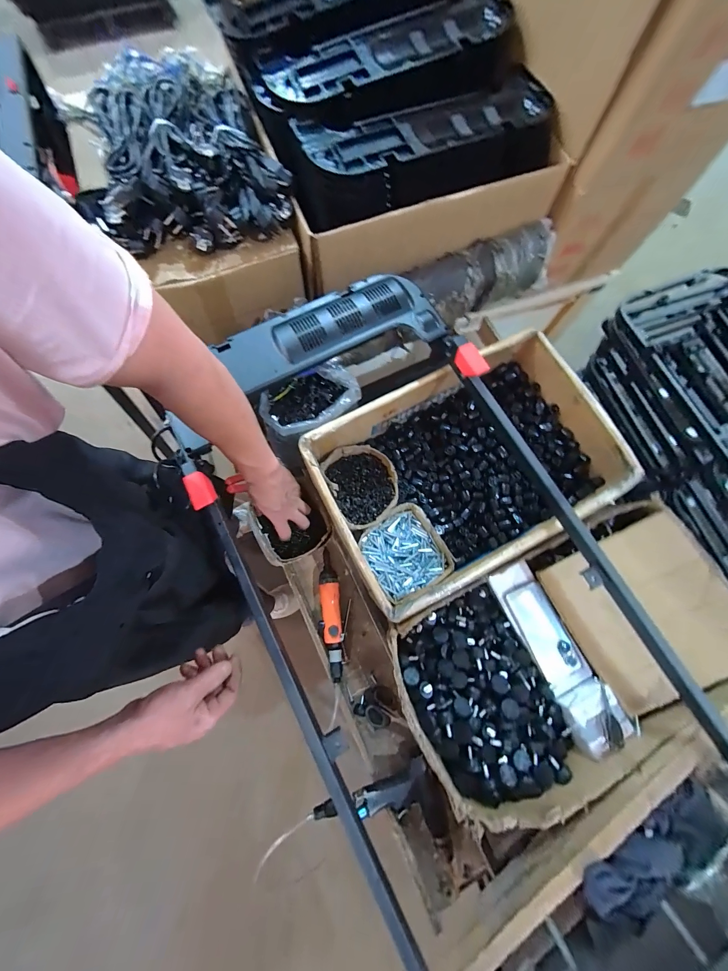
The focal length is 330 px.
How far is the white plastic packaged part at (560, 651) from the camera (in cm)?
58.1
